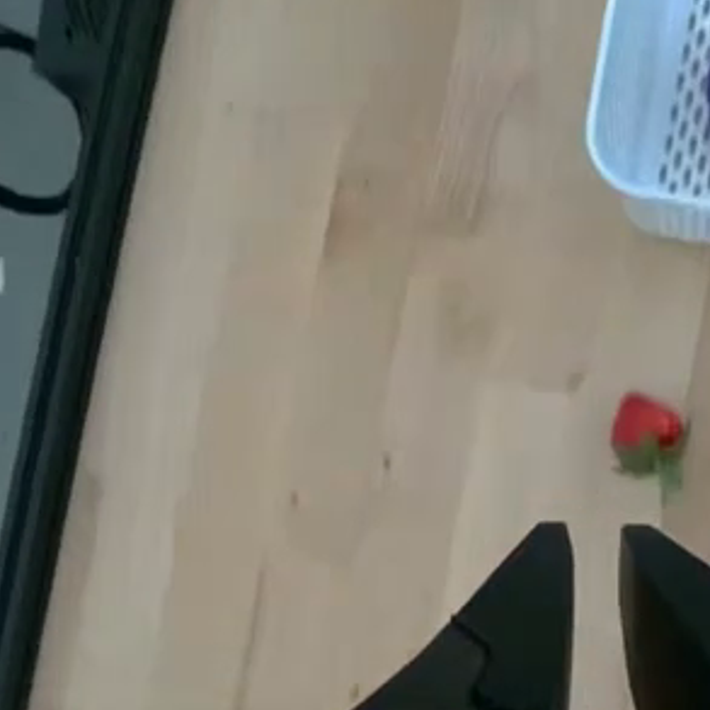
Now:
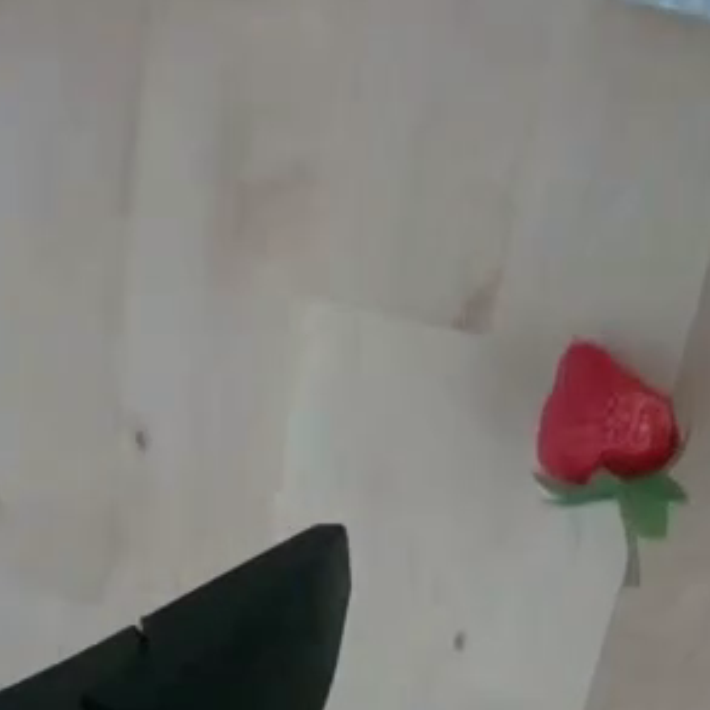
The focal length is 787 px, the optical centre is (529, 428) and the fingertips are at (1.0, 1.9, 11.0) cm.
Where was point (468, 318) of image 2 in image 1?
[569, 387]
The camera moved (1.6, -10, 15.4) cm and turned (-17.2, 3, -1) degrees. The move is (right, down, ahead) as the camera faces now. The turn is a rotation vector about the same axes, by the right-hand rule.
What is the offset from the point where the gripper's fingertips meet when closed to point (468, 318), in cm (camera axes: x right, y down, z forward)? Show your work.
Same point in image 1: (569, 387)
Lens distortion: small
Without the rotation = (569, 387) rotated by (17.2, -3, 1) degrees = (532, 139)
Shift in y = 139 − 318 = -179 px
Pixels from centre = 139 − 428 = -289 px
Depth = (focal length × move down − pixels from centre × move ahead) ÷ shift = (787 × (-10) − (-289) × 15.4) ÷ (-179) = (-7870 − (-4450.6)) ÷ (-179) = -3419.4 ÷ (-179) = 19.1 cm
Right of the camera = (x − centre x) × depth ÷ focal length = (468 − 529) × 19.1 ÷ 787 = -1.5 cm
Down from the camera = (y − centre y) × depth ÷ focal length = (318 − 428) × 19.1 ÷ 787 = -2.7 cm
From the fingertips = (right, down, depth) − fingertips = (-1.5, -2.7, 19.1) − (1.0, 1.9, 11.0) = (-2.5, -4.6, 8.1) cm
Is that point where the fingertips would close? no
